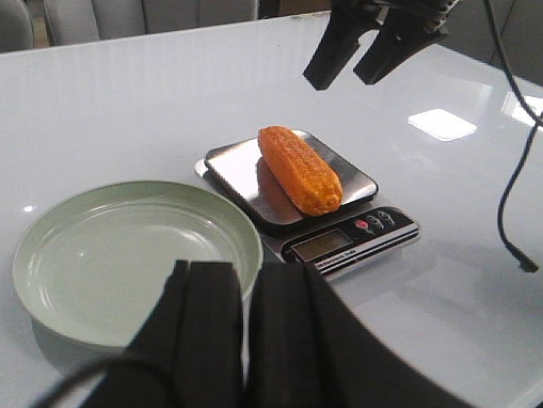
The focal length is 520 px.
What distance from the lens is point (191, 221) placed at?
49.7cm

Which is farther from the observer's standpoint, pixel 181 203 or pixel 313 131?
pixel 313 131

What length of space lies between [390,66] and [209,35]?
23.46 inches

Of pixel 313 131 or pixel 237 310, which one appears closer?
pixel 237 310

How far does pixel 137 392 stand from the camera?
7.3 cm

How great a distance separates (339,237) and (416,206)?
0.445 ft

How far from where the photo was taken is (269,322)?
9.5 cm

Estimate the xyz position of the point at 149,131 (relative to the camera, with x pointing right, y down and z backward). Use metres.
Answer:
(-0.154, -0.091, -0.652)

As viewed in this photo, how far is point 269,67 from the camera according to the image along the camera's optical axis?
857 millimetres

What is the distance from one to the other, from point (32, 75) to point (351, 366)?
2.638 ft

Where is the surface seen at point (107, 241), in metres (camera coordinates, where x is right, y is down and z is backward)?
(-0.147, 0.034, -0.465)

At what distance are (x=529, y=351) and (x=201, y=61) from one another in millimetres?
638

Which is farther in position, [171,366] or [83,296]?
[83,296]

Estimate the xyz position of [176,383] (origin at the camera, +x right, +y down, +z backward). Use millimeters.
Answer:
(-14, 26, -78)

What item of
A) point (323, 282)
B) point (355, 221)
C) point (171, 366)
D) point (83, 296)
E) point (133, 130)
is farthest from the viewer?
point (133, 130)

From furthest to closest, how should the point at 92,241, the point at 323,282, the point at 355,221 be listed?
the point at 355,221 > the point at 92,241 > the point at 323,282

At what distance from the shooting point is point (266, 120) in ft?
2.31

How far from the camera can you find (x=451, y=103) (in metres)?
0.80

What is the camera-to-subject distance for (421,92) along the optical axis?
822mm

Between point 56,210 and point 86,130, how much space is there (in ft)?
0.68

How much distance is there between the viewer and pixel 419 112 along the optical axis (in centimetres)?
76.0

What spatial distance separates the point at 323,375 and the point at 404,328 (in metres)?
0.37

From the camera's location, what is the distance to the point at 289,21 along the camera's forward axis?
3.475ft
